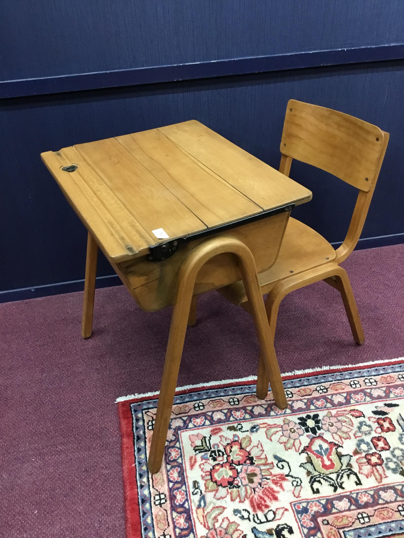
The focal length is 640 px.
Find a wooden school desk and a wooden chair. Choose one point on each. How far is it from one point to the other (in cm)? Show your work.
Wooden school desk: pixel (178, 227), depth ≈ 138.7 cm
Wooden chair: pixel (301, 241), depth ≈ 185.0 cm
Offset in the image plane ≈ 33.9 cm
Depth offset = 185.0 - 138.7 = 46.3 cm
Distance = sqrt(offset in the image plane^2 + depth offset^2) = sqrt(33.9^2 + 46.3^2) = 57.4 cm
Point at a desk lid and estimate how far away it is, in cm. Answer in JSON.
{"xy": [166, 186], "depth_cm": 153.7}
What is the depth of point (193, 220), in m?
1.407
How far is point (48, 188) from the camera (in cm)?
212.3
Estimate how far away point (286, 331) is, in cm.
211.7
